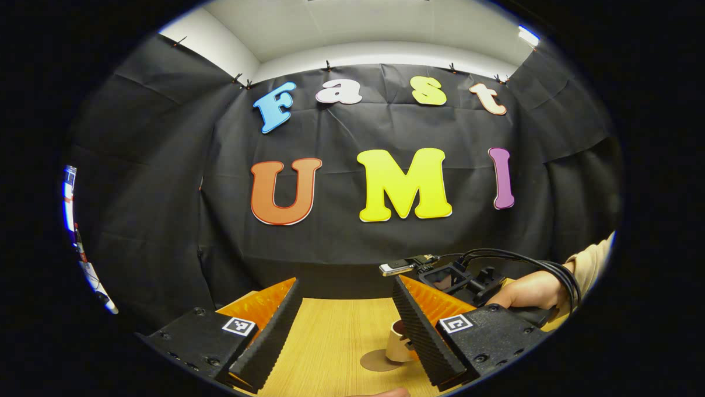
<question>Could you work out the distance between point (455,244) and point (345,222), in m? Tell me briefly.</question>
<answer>The real-world distance between point (455,244) and point (345,222) is approximately 0.419 m.</answer>
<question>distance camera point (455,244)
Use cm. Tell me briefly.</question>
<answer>Along the camera's viewing axis, point (455,244) is 59.6 cm out.</answer>
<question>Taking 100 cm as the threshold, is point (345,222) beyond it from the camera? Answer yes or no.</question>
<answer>No.</answer>
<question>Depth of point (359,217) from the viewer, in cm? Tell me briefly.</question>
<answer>Point (359,217) lies at roughly 62.5 cm from the camera.</answer>
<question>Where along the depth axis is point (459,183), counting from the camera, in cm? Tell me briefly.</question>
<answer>Point (459,183) is at a depth of 63.4 cm.</answer>
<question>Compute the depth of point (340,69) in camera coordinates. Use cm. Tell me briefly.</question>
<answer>The distance from the camera to point (340,69) is 77.7 cm.</answer>
